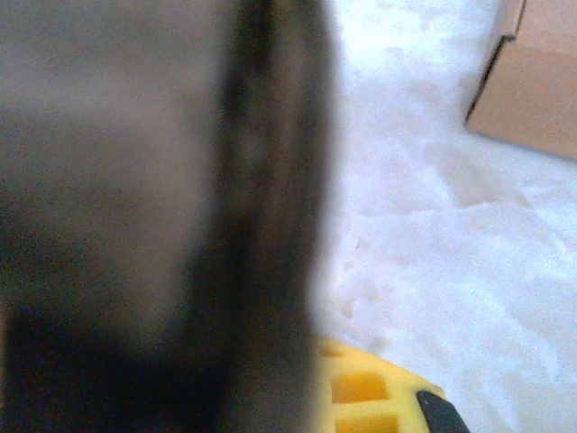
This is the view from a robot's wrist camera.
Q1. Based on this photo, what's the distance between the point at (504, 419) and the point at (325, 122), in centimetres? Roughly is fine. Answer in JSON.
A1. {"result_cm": 16}

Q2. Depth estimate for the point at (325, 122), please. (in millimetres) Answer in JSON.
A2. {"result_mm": 198}

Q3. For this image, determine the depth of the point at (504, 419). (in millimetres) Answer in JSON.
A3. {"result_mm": 128}

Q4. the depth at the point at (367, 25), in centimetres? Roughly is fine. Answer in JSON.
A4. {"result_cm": 23}

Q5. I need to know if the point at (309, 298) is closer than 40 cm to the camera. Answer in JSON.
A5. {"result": true}

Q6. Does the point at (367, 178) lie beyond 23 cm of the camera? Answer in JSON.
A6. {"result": false}

